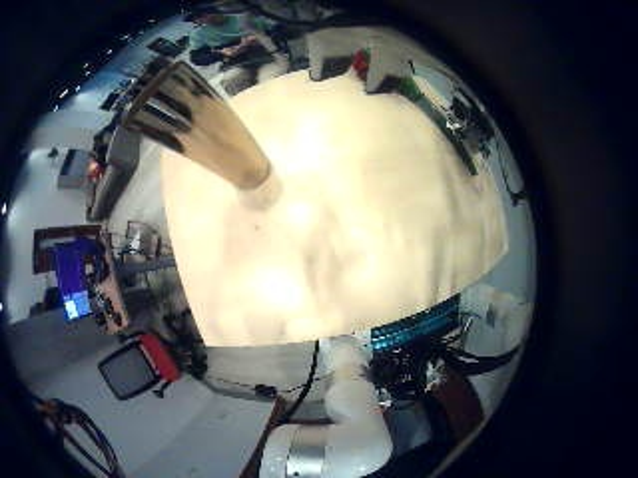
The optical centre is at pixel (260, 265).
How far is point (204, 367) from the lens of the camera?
56.63 inches

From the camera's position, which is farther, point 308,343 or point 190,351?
point 190,351

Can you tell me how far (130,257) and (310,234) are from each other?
7.819 feet

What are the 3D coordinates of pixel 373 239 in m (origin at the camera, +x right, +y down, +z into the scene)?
(0.218, -0.050, 0.253)

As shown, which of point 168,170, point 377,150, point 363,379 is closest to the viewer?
point 363,379

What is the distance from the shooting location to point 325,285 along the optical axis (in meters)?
0.297

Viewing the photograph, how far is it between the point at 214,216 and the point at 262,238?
0.148 metres

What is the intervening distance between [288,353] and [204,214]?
1.209 meters

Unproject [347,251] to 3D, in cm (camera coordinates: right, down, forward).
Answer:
(16.8, -2.6, 27.4)

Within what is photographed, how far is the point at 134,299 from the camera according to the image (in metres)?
1.529

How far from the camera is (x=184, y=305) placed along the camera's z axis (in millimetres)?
1462

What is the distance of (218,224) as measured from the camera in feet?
1.207

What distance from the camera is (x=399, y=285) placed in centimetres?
24.1

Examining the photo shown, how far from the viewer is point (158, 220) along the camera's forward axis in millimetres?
1477

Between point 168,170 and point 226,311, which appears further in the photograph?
point 168,170

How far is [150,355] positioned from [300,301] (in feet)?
4.823

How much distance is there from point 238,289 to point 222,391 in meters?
1.908

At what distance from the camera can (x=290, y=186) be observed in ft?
0.976

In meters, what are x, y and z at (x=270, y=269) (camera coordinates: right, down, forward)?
(0.014, 0.011, 0.335)

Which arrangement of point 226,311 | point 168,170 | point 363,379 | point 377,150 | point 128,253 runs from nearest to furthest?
point 363,379 → point 377,150 → point 226,311 → point 168,170 → point 128,253

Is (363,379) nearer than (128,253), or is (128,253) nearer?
(363,379)

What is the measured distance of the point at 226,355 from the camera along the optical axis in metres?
1.351

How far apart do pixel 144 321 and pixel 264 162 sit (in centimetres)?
232.7
